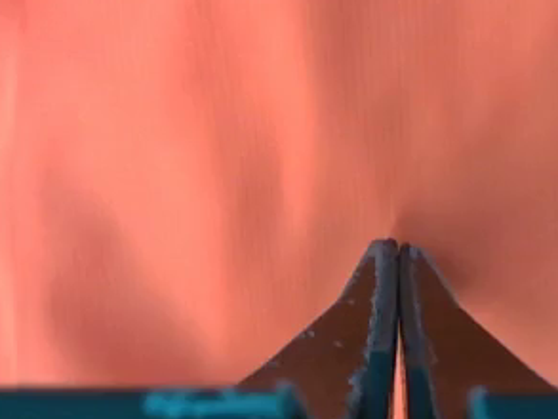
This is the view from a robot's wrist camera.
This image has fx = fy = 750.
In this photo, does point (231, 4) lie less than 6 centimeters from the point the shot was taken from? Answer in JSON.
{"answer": false}
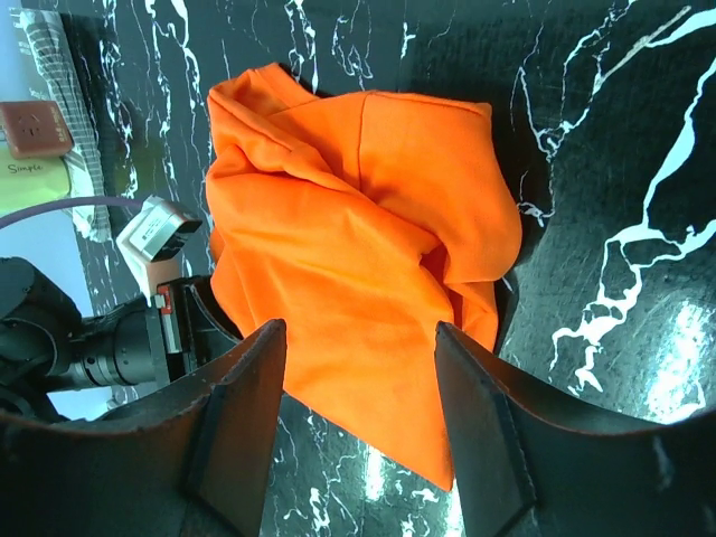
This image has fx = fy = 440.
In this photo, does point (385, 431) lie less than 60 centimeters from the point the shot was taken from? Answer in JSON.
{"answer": true}
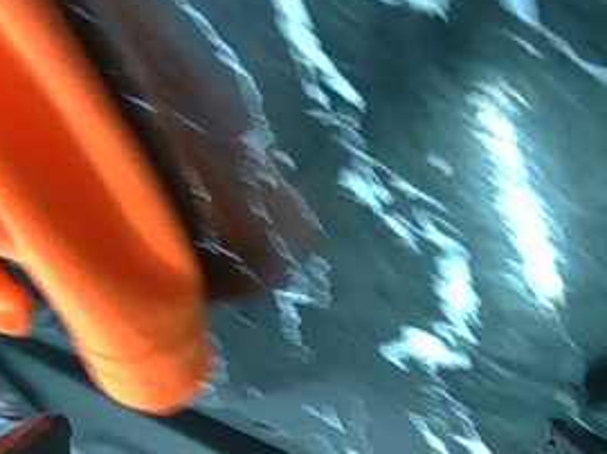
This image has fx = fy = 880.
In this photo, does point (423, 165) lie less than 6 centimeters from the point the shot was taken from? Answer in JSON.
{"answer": false}
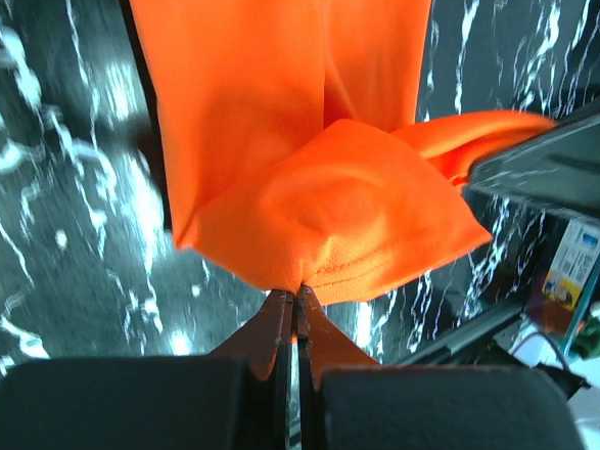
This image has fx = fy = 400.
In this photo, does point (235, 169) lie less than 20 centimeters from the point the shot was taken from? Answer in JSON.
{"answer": false}
